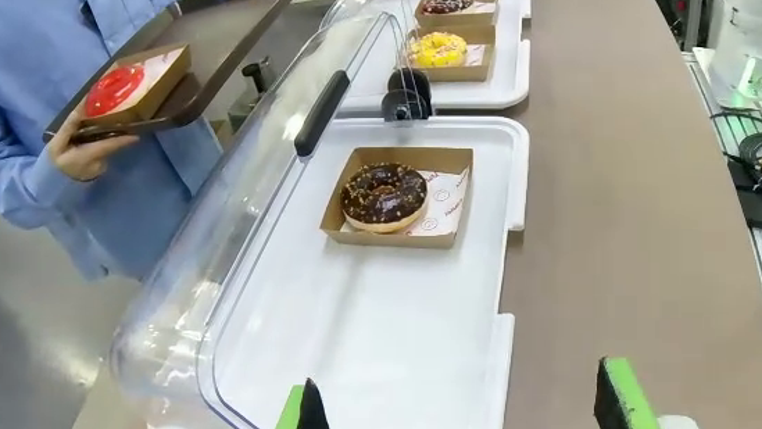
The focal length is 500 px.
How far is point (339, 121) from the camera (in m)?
0.644
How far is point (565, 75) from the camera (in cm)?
69.0
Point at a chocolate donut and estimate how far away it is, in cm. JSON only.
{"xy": [385, 195], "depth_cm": 51.2}
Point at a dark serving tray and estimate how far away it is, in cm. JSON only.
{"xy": [222, 21], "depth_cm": 61.9}
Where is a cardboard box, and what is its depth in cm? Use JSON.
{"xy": [450, 160], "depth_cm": 56.2}
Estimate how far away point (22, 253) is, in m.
2.013
